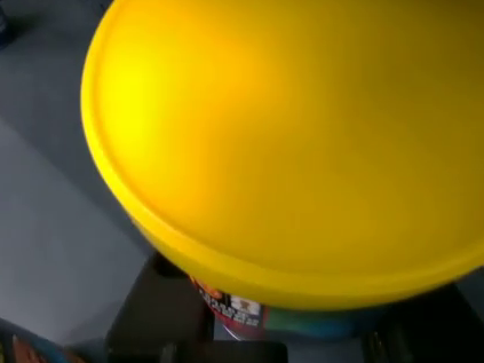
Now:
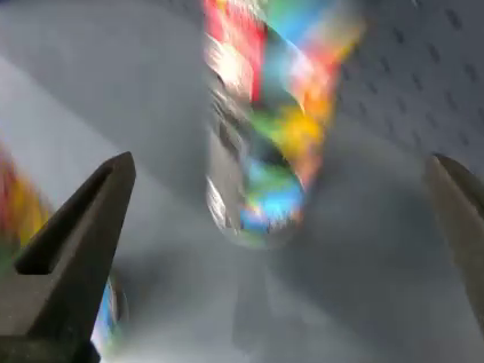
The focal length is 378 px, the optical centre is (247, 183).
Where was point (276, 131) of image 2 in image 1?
moved
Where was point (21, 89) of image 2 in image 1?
[8, 147]
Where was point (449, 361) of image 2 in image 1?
out of view
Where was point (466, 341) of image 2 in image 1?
out of view
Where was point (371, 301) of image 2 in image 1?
out of view
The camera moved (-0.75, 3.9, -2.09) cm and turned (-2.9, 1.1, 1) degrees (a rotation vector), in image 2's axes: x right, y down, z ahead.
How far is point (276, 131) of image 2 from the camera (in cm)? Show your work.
Match in image 1: it moved, so can't triangulate
Depth ~ 14.9 cm
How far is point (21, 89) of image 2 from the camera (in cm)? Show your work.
Match in image 1: (8, 147)
Lens distortion: small
With the camera's turn undone = (8, 147) rotated by (2.9, -1.1, -1) degrees = (-5, 131)
Disparity in y = 131 - 89 = 42 px
Pixels from centre = 131 - 183 = -52 px
Depth = (focal length * move down - pixels from centre * move ahead) / disparity = (378 * 3.9 - (-52) * (-2.09)) / 42 = (1474.2 - 108.68) / 42 = 1365.52 / 42 = 32.5 cm
